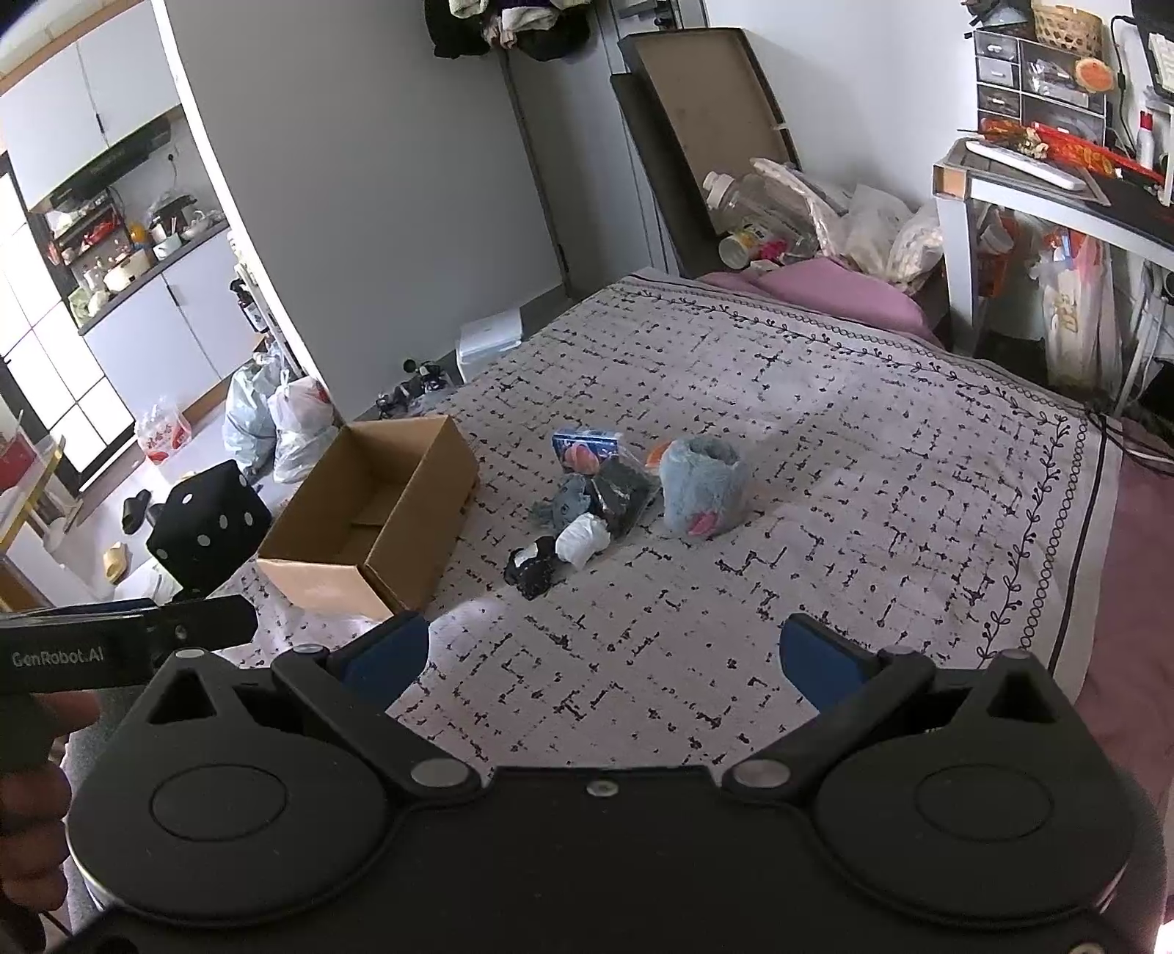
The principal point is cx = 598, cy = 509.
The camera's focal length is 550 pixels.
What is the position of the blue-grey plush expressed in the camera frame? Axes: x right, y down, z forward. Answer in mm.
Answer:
(74, 3, 417)
